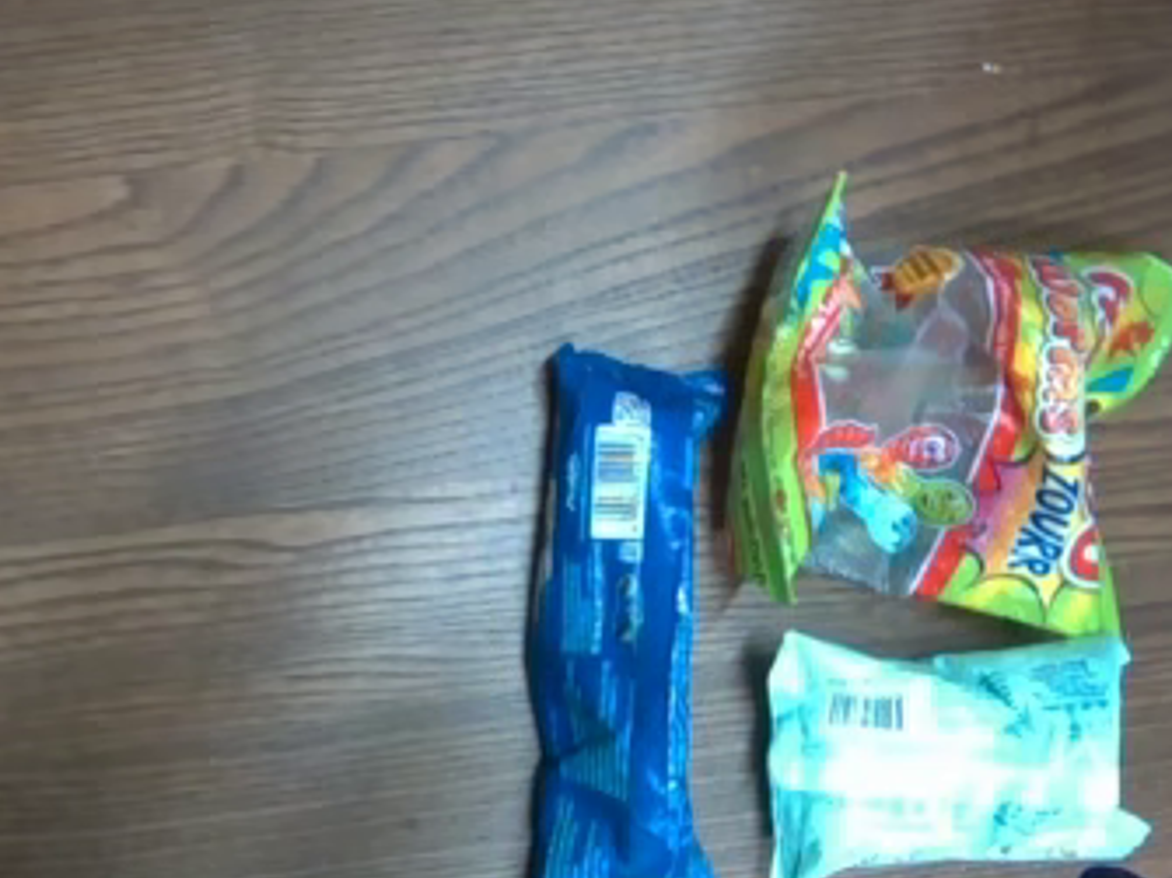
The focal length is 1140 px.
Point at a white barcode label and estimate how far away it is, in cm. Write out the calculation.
Location: (617, 442)
Opposite edges: (616, 541), (622, 426)
Size in the image = √((622 − 616)² + (541 − 426)²) = 115 px
Actual size ≈ 3.7 cm
Distance = focal length × actual size / size in the image = 1140 × 3.7 / 115 = 36.7 cm
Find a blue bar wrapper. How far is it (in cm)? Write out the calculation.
Location: (617, 869)
Opposite edges: (529, 639), (687, 642)
Size in the image = √((687 − 529)² + (642 − 639)²) = 158 px
Actual size ≈ 5.3 cm
Distance = focal length × actual size / size in the image = 1140 × 5.3 / 158 = 38.2 cm
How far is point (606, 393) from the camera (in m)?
0.368
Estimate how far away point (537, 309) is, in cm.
39.4
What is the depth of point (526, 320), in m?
0.393
